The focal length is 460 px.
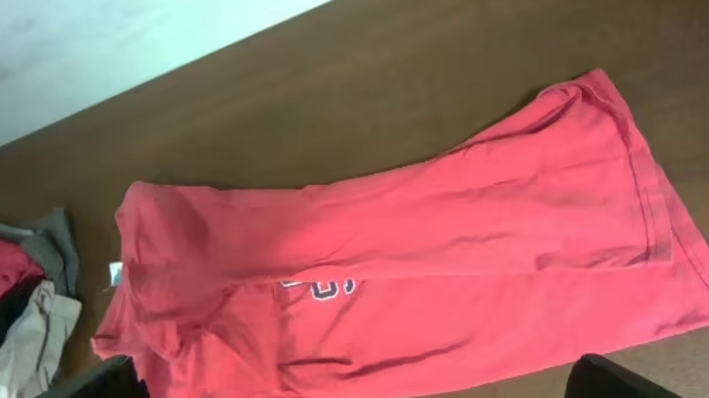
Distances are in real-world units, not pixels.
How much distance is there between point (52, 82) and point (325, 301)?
2.038 feet

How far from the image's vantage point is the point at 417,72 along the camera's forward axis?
1.916ft

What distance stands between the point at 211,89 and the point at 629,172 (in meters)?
0.580

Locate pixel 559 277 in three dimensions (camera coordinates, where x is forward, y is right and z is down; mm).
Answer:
(427, 193, 74)

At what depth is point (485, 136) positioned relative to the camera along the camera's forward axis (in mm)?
504

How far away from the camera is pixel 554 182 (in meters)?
0.461

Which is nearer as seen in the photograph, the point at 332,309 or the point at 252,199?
the point at 332,309

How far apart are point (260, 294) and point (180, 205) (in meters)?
0.188

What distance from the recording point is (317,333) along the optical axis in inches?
19.57

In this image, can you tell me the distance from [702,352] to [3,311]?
769mm

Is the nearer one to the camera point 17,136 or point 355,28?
point 355,28

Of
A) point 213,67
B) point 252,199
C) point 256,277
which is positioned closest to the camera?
point 256,277

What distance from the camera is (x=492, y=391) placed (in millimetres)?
416

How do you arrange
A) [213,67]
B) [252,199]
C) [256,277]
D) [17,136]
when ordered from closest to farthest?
[256,277], [252,199], [213,67], [17,136]

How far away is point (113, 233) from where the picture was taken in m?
0.681

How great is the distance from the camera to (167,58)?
0.754 m

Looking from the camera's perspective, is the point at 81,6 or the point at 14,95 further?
the point at 14,95

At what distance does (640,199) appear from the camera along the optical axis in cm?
42.5

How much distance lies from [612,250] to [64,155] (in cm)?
84.9

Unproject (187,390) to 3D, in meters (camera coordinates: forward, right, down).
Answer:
(0.520, -0.193, 0.221)

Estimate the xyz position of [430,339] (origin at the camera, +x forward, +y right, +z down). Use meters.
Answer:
(0.450, 0.075, 0.139)

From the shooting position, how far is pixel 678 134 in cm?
44.0

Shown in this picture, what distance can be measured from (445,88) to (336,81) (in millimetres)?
154
